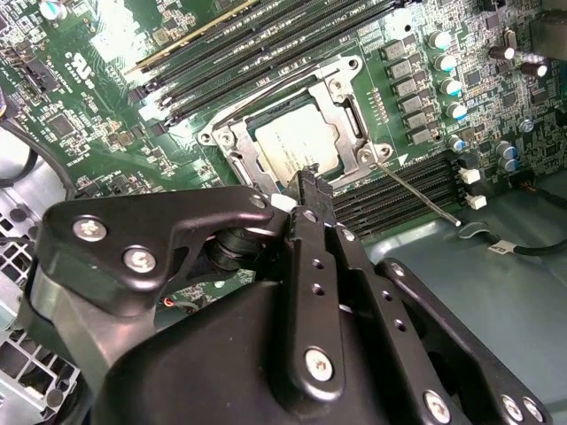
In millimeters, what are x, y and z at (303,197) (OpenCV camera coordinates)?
(9, -5, 144)

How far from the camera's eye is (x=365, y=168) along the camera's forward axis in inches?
8.68

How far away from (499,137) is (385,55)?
9.1 cm

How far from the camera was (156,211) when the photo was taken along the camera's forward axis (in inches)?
3.44

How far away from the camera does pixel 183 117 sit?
0.666 ft

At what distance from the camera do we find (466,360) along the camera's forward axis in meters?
0.094

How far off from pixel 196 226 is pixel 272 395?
0.047 m

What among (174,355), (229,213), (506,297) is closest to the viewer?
(174,355)

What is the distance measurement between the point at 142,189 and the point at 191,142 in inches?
1.89

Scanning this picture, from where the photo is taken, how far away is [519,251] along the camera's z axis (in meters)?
0.193

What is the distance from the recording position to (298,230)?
0.369 feet

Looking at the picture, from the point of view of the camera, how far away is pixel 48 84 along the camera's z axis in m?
0.195

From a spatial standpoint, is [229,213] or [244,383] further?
[229,213]

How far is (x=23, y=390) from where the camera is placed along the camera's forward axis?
0.211 metres

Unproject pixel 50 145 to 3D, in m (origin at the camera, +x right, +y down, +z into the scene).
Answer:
(-0.142, -0.039, 0.213)

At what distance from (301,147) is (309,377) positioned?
160 millimetres

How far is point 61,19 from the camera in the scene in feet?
0.587

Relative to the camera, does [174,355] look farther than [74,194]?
No

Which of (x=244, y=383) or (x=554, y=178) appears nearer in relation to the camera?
(x=244, y=383)

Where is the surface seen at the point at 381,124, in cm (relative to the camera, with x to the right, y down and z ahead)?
(5.9, -5.1, 20.8)

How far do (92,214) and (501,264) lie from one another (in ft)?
0.675

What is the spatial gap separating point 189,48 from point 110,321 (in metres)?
0.158

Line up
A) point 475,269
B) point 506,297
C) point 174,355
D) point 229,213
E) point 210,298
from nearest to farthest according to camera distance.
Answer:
point 174,355
point 229,213
point 506,297
point 475,269
point 210,298
